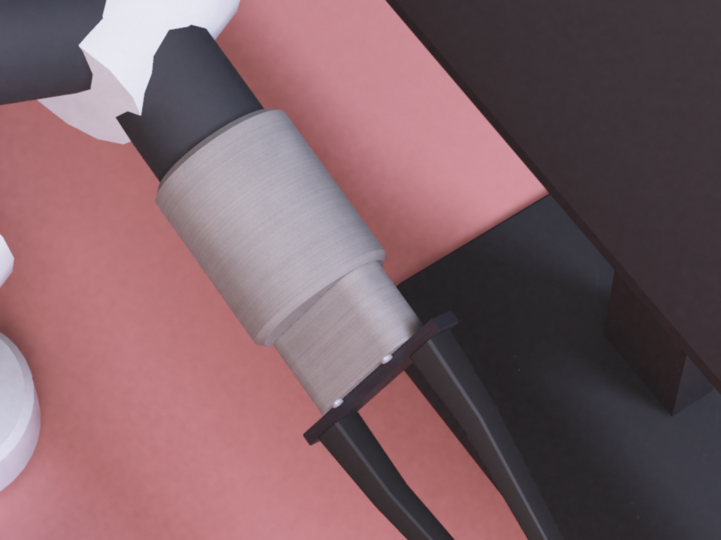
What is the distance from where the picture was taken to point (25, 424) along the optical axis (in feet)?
3.815

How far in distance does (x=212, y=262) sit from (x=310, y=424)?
225 mm

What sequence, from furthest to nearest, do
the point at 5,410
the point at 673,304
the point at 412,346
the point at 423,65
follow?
the point at 423,65, the point at 5,410, the point at 673,304, the point at 412,346

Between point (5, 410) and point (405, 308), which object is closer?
point (405, 308)

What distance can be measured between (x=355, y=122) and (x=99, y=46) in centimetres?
31.8

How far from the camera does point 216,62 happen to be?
39.59 inches

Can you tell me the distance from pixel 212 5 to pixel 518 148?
19.8 centimetres

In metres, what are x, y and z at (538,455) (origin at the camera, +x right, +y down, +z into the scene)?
(0.086, 0.090, 1.177)

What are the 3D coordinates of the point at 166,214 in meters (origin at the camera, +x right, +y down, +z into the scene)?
(-0.080, -0.023, 1.006)

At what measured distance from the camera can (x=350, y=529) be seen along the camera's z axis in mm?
1170

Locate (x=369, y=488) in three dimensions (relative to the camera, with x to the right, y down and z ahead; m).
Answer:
(0.004, 0.090, 1.002)

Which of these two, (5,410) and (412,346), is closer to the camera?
(412,346)

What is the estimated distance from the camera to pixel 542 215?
49.00 inches

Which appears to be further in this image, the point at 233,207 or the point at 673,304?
the point at 673,304

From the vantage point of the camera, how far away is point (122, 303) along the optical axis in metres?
1.232

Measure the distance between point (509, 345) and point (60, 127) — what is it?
26.9cm

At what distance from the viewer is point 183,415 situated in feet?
3.938

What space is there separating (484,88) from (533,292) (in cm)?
12.4

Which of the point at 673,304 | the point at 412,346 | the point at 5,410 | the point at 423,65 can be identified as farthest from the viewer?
the point at 423,65

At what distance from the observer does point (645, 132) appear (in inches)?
40.10

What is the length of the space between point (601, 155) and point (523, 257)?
169 millimetres

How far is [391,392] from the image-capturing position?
120.6cm

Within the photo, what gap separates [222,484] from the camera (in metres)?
1.182
